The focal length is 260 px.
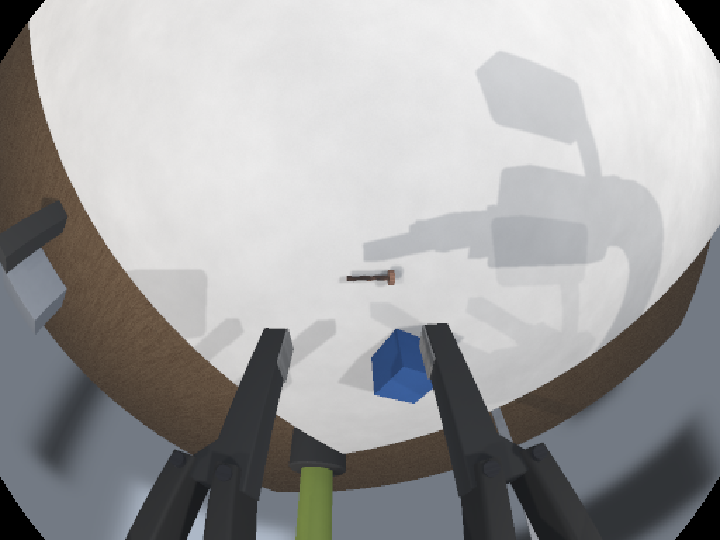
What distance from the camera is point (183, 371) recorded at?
1.628 meters

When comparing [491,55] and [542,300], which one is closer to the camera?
[491,55]

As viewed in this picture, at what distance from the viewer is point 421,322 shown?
18.0cm

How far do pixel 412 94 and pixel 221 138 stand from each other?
0.103 metres

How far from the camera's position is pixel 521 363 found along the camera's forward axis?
0.217 metres

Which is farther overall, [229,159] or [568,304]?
[568,304]

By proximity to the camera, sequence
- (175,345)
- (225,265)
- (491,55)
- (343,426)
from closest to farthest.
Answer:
(491,55) → (225,265) → (343,426) → (175,345)

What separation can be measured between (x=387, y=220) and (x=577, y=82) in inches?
6.41

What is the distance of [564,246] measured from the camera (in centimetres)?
15.1

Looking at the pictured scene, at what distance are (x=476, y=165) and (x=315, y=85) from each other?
9.5cm

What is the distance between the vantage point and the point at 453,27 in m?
0.085

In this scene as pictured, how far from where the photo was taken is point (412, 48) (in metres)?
0.093

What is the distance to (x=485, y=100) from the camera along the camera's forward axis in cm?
10.6

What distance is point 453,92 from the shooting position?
105 mm

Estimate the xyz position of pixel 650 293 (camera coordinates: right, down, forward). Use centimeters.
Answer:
(39.2, 3.1, 18.6)

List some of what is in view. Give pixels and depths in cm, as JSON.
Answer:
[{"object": "bolt", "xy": [378, 277], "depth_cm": 15.3}, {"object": "block", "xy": [400, 369], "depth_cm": 15.3}]

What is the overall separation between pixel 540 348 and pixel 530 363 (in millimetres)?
24

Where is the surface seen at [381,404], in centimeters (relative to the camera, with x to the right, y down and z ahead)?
(2.2, 13.6, 23.6)
